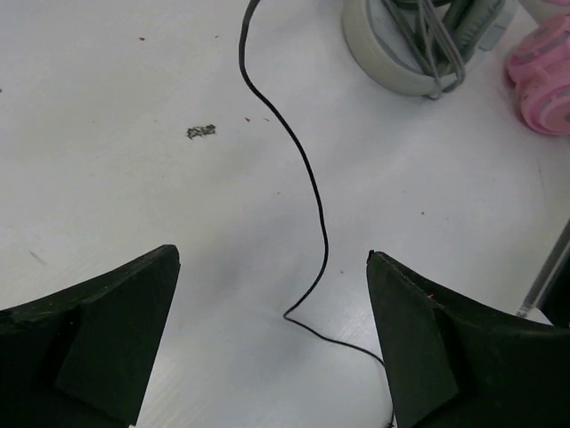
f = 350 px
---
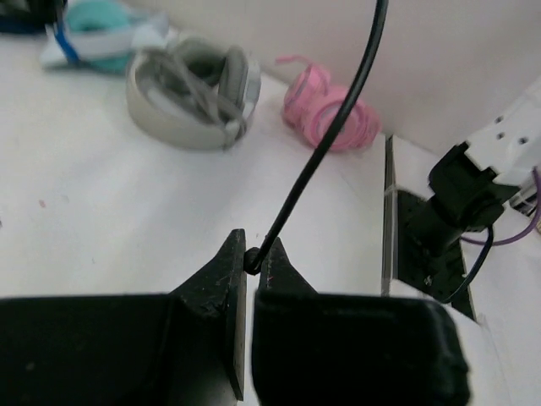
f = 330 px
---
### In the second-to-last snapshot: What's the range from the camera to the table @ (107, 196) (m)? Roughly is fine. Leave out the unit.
0.30

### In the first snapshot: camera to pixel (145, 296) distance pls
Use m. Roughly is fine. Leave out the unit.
0.12

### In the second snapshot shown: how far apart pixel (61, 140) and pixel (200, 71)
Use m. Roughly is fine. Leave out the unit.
0.23

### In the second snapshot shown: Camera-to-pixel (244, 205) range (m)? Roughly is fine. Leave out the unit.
0.41

